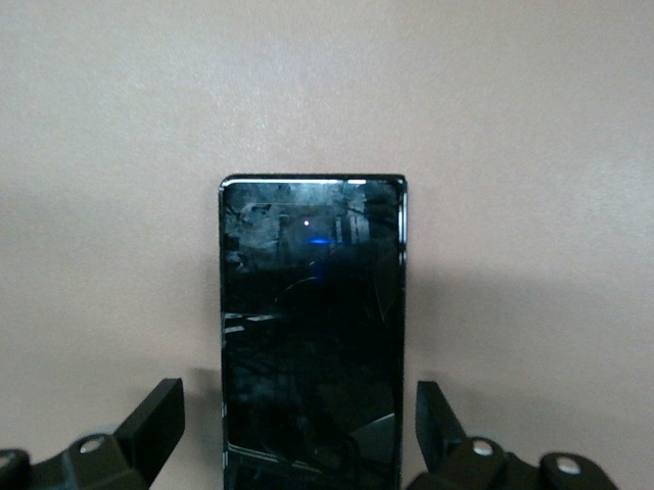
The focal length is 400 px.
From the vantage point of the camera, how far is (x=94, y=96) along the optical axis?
0.159m

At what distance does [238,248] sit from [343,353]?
58mm

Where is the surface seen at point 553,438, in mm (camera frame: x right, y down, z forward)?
(98, 84, 171)

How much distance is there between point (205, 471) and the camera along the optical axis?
0.172 metres

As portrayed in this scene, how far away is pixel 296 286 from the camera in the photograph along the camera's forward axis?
153mm

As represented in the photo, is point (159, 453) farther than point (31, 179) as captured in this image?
No

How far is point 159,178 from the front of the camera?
0.162m

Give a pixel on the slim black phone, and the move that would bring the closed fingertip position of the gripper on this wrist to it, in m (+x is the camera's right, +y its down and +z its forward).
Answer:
(312, 337), offset (0.004, -0.024, -0.009)

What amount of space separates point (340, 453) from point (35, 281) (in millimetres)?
146

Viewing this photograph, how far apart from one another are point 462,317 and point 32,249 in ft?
0.600

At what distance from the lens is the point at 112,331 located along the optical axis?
16.7 cm

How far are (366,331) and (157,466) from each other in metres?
0.084

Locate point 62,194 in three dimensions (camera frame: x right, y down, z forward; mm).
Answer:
(-110, -22, 162)

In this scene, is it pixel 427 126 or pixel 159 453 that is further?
pixel 427 126

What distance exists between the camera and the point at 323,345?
0.506ft

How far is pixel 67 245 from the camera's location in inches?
6.44

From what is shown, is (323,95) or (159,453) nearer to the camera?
(159,453)

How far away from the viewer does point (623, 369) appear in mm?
169
